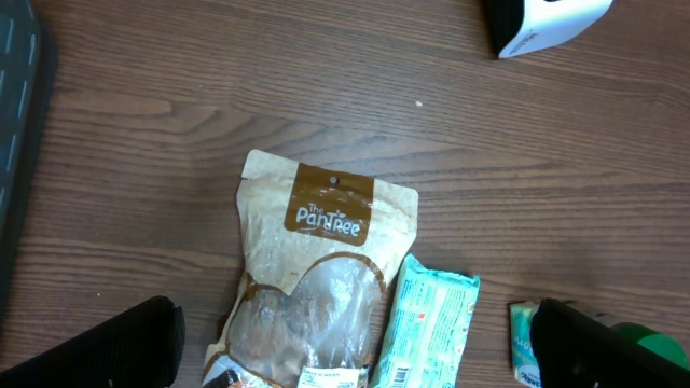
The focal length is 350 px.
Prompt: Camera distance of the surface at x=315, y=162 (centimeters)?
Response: 31.3cm.

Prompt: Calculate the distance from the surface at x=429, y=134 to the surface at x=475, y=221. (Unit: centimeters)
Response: 9.6cm.

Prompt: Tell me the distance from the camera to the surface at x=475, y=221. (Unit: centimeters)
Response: 33.9cm.

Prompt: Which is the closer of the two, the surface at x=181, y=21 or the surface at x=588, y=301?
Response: The surface at x=181, y=21.

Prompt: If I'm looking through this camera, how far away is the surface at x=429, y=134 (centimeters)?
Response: 33.1cm.

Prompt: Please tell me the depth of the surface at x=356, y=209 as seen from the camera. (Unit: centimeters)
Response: 29.6cm.

